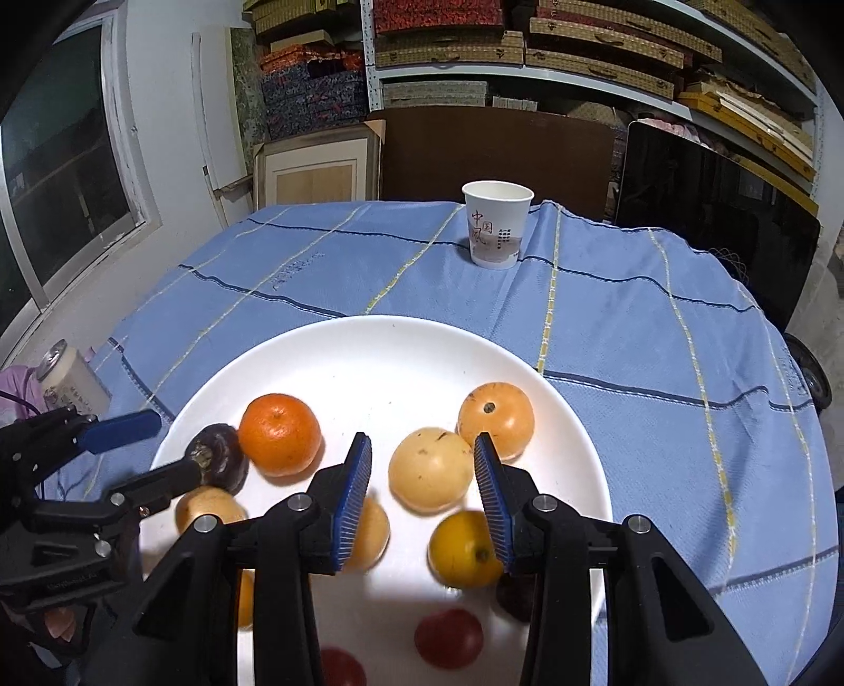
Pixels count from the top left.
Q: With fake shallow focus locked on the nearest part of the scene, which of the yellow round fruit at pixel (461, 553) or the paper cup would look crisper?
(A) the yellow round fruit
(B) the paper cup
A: (A) the yellow round fruit
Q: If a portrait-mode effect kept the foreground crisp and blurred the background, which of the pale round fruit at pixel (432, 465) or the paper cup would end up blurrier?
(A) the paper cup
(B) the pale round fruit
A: (A) the paper cup
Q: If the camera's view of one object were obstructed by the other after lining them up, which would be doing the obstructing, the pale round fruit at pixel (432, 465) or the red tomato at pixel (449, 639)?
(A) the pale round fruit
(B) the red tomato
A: (B) the red tomato
